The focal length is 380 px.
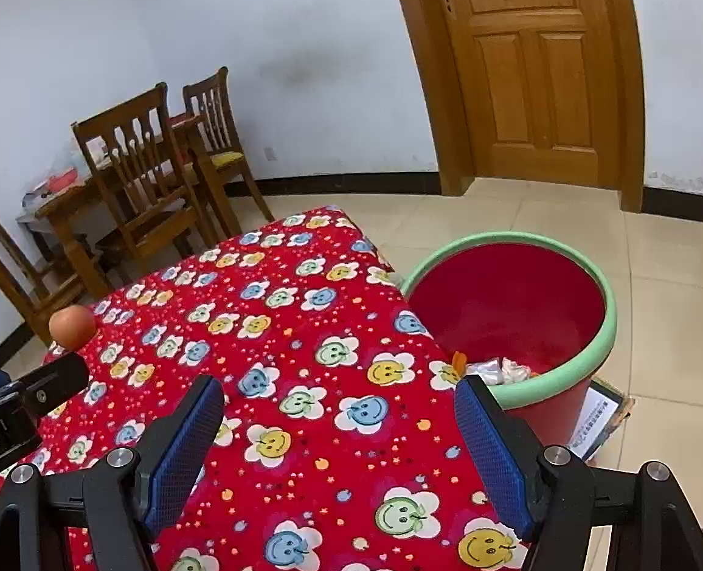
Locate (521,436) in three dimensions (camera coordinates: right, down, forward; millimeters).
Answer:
(43, 38, 82)

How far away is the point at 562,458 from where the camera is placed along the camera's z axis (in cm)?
7.2

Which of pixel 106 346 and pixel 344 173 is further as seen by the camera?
pixel 344 173

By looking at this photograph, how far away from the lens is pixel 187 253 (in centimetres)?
193.4

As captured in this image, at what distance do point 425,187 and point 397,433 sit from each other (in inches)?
68.59

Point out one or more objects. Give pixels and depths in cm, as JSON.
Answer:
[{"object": "apple", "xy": [73, 326], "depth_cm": 44.5}, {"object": "printed sheet", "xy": [597, 421], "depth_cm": 43.9}]

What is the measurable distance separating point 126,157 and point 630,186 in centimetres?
199.6

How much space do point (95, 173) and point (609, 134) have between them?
2.095 meters

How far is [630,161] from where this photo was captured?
3.838 ft

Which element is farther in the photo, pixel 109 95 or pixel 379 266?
pixel 109 95

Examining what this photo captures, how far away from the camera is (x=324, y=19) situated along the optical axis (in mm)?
1496

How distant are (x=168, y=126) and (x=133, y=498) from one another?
4.894 feet

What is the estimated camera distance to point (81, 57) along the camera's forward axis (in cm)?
175.5

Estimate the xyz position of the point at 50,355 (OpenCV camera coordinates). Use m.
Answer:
(-0.498, 0.118, 0.468)

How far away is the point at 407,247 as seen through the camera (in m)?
1.514

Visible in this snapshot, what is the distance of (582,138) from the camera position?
141.4 cm

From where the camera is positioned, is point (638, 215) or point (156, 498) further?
point (638, 215)

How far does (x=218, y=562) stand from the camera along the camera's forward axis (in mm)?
182
